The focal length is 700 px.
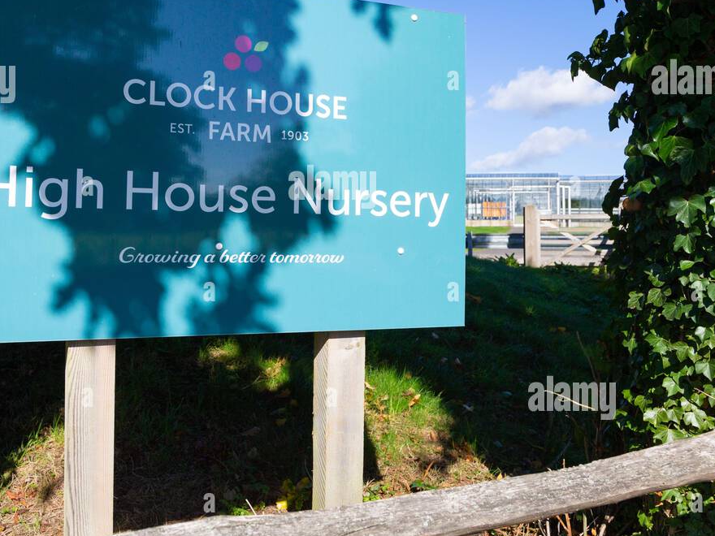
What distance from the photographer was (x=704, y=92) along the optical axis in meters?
3.42

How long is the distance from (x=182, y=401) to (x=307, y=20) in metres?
3.29

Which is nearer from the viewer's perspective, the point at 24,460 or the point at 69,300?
the point at 69,300

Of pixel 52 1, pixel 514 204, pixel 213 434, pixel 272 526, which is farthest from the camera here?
pixel 514 204

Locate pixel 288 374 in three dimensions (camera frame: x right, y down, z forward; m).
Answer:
(-0.59, 0.89, 5.89)

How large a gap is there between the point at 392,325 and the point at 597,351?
2.85 metres

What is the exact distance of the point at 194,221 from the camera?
313cm

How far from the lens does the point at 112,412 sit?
3.03m

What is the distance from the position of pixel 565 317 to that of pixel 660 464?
570cm

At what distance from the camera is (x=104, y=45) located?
2976mm

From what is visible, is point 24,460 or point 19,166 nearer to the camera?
point 19,166

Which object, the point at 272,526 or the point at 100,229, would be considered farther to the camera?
the point at 100,229

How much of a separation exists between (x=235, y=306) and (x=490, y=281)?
6.86m

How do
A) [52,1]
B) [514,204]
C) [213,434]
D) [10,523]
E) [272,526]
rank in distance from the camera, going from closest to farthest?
[272,526]
[52,1]
[10,523]
[213,434]
[514,204]

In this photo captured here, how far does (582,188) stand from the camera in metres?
48.1

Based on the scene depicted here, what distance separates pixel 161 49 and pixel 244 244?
96 centimetres

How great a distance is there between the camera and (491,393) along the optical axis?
6.34 meters

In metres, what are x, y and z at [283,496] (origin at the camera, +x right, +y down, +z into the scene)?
(-0.49, 1.52, 4.72)

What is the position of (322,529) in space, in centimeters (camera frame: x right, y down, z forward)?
(-13, 92, 252)

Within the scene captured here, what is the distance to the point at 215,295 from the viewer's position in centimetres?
318

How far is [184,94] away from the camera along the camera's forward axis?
10.2 feet

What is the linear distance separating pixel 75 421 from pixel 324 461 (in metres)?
1.23

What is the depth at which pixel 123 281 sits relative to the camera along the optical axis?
3.01m
